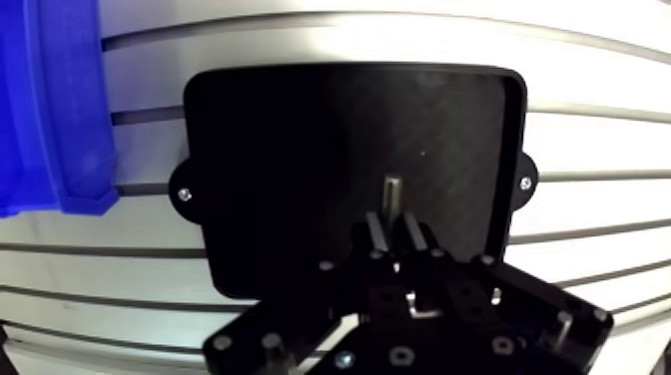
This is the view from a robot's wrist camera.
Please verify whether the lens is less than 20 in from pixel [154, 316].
yes
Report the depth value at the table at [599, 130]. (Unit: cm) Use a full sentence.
Measured from the camera, the table at [599, 130] is 22.4 cm away.
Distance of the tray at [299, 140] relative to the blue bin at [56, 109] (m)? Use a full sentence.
A straight line from the blue bin at [56, 109] to the tray at [299, 140] would be 0.138 m long.
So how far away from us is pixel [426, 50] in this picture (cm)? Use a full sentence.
Pixel [426, 50] lies at roughly 20.7 cm from the camera.
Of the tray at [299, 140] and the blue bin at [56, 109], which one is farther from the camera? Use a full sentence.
Measured from the camera, the farther of the blue bin at [56, 109] and the tray at [299, 140] is the tray.
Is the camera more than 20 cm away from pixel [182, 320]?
yes
